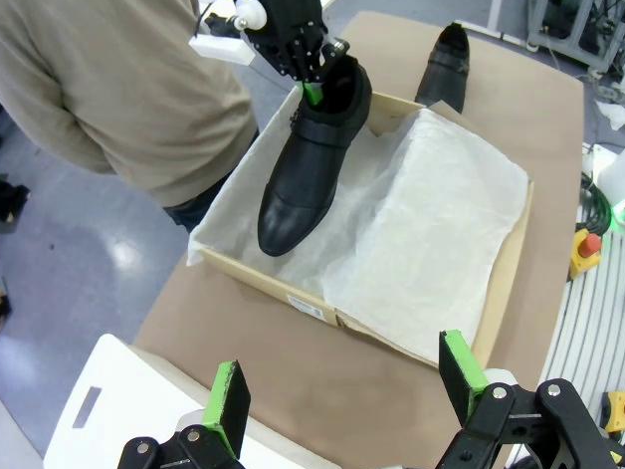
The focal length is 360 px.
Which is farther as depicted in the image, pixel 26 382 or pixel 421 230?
pixel 26 382

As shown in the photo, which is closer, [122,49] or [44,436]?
[122,49]

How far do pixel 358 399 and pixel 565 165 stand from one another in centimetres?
55.4

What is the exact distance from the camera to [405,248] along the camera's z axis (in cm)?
40.1

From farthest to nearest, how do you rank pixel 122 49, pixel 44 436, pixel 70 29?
pixel 44 436
pixel 122 49
pixel 70 29

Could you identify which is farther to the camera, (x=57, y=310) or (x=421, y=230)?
(x=57, y=310)

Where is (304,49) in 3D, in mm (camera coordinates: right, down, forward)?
(-9, -192, 340)

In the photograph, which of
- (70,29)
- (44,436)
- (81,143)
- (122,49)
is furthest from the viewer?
(44,436)

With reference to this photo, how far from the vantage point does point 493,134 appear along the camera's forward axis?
596 mm

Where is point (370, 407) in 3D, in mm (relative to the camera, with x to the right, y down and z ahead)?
(79, 236, 447)

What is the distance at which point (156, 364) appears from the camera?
0.411 meters

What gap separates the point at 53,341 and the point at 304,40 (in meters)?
1.951

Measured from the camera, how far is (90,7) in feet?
1.135

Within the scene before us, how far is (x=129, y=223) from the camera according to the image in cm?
170.6

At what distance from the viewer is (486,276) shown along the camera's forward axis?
40.9 cm

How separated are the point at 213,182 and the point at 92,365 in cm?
44.6

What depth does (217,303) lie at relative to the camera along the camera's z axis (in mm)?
537

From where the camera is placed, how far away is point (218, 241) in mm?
491

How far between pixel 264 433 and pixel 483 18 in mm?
2871

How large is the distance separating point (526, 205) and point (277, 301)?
1.286 ft

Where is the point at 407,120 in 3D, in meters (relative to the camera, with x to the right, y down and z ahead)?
(0.142, -0.172, 0.511)

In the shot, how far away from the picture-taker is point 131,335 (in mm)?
1474

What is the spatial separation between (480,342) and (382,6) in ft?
8.511
